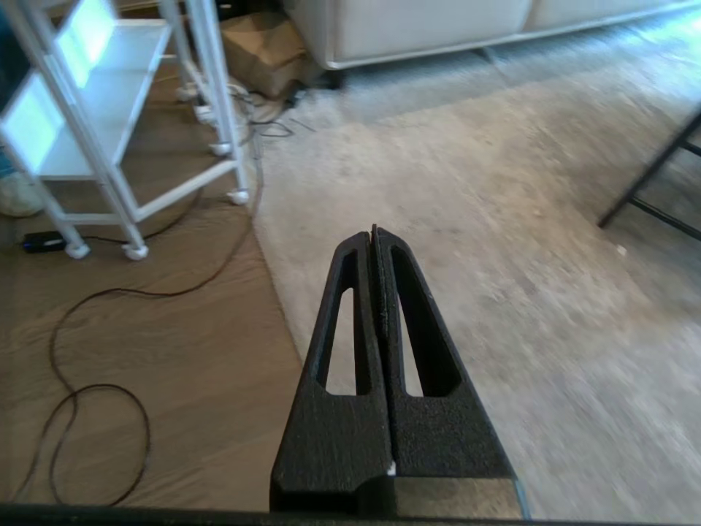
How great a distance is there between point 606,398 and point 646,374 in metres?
0.13

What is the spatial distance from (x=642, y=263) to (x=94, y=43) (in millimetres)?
1693

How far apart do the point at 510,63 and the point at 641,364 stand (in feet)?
4.25

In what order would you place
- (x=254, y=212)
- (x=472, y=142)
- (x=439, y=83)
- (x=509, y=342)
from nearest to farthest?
(x=509, y=342) < (x=254, y=212) < (x=472, y=142) < (x=439, y=83)

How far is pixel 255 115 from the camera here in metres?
1.67

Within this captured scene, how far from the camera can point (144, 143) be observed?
1.57 m

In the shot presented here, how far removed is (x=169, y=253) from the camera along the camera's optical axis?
131.6cm

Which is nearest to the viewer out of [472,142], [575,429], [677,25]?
[575,429]

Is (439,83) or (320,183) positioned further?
(439,83)

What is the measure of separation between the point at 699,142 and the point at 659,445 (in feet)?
3.81

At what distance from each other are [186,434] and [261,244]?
0.54 metres

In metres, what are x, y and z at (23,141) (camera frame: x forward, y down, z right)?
(1.007, -0.269, -0.725)

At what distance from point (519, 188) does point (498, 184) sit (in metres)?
0.07

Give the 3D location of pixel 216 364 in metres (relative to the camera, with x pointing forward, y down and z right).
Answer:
(1.139, 0.248, -0.330)

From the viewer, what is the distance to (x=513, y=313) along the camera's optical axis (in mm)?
1235

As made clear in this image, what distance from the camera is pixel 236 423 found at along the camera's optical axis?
1.06m

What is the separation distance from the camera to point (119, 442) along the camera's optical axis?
1.03 metres

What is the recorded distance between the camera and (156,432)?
1.05 meters

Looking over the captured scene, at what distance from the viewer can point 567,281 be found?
4.267 feet

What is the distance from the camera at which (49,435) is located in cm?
103.2

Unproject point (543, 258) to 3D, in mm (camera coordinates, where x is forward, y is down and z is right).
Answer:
(1346, -13, 541)

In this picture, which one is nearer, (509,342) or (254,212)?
(509,342)

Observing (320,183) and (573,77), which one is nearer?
(320,183)
